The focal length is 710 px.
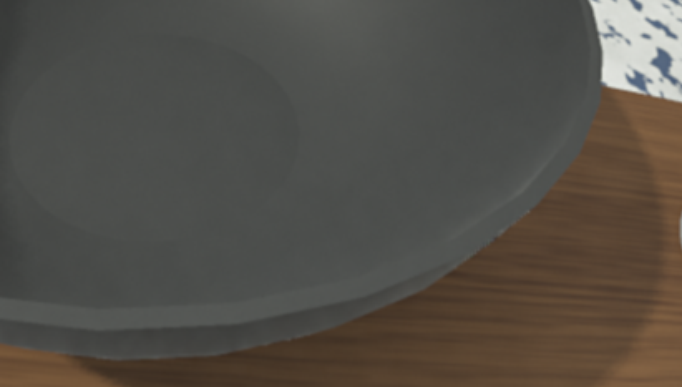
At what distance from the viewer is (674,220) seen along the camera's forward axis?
0.212 meters

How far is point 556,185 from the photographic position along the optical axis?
0.210 meters

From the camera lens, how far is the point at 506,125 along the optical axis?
0.525 feet

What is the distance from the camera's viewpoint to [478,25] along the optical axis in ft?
0.612

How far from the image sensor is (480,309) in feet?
0.575

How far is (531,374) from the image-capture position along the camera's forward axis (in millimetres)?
166

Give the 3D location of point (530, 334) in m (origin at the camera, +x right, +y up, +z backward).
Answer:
(0.048, -0.034, -0.173)

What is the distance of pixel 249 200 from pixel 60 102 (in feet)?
0.206

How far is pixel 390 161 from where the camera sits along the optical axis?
0.181m

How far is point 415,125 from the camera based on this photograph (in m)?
0.186

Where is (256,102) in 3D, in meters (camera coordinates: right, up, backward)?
(-0.024, 0.026, -0.201)
